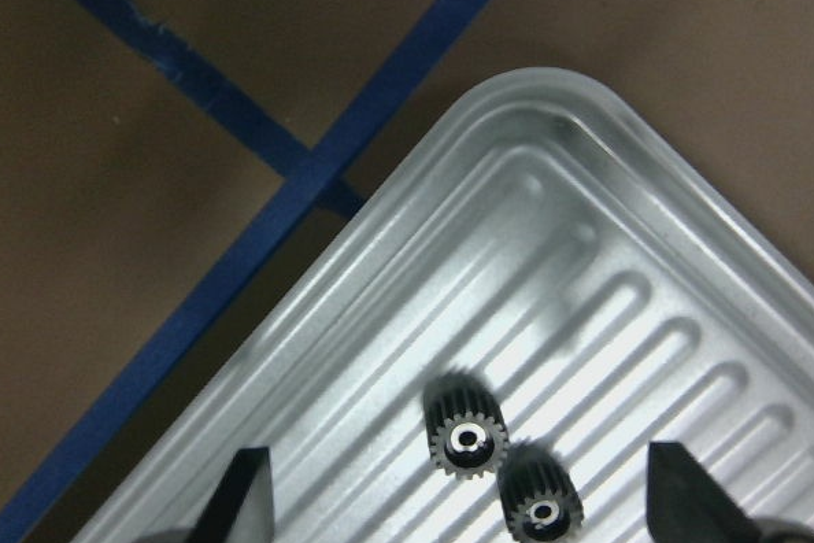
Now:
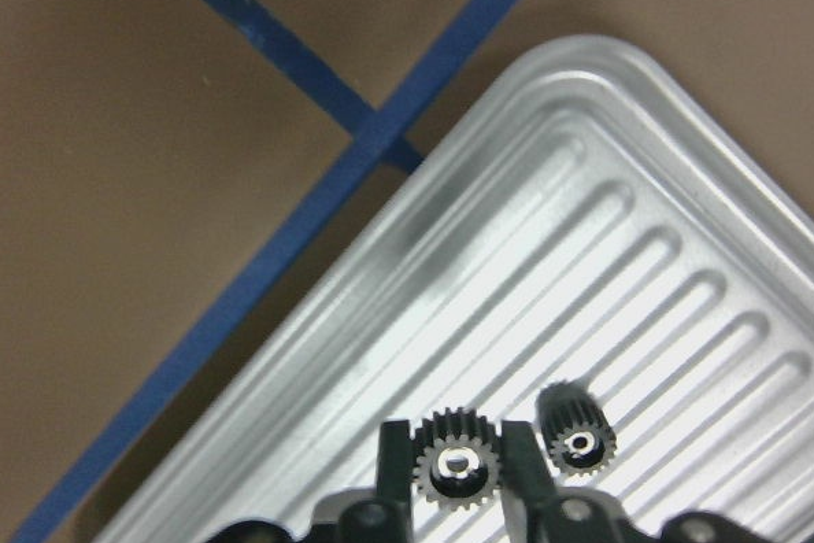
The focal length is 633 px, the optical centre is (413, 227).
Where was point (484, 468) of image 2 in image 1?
moved
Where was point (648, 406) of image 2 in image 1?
[618, 468]
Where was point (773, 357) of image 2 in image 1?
[753, 410]
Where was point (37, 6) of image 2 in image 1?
out of view
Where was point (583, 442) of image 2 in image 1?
[546, 511]
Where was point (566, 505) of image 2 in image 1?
on the gripper
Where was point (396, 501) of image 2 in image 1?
on the gripper
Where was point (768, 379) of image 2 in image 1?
[747, 435]
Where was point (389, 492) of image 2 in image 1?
on the gripper
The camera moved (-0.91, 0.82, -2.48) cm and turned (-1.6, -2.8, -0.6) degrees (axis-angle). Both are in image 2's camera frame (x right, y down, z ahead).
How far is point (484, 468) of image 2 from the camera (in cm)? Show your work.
Match in image 1: it moved, so can't triangulate
Estimated depth: about 14.9 cm
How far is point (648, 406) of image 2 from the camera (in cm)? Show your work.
Match in image 1: (618, 468)
Lens distortion: small
With the camera's turn undone = (618, 468) rotated by (1.6, 2.8, 0.6) degrees = (648, 454)
Shift in y = 454 - 406 = 48 px
Pixels from centre = 454 - 227 = 227 px
Depth = (focal length * move down - pixels from centre * move ahead) / shift = (633 * 0.82 - 227 * (-2.48)) / 48 = (519.06 - (-562.96)) / 48 = 1082.02 / 48 = 22.5 cm
